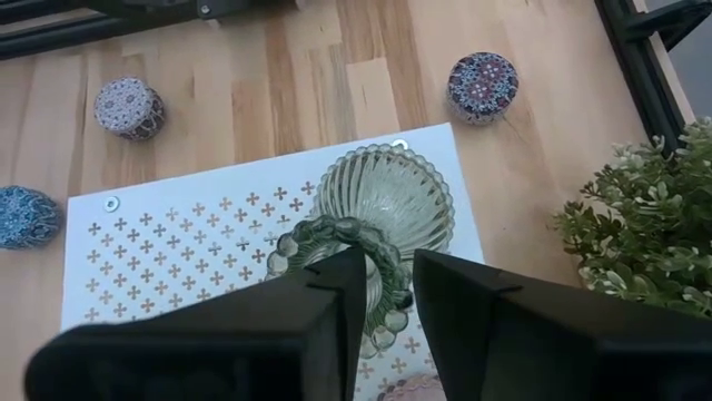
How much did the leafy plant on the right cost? Can't tell from the photo.
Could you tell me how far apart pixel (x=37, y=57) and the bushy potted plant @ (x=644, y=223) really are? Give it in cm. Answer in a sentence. It comes to 64.4 centimeters.
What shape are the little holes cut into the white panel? They are shaped like small plus signs or crosses.
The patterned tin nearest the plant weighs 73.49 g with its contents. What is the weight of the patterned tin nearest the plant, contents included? 73.49 g
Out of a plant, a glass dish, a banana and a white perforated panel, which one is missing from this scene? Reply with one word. Banana
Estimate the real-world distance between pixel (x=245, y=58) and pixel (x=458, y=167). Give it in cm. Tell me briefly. 32.0 centimeters or so.
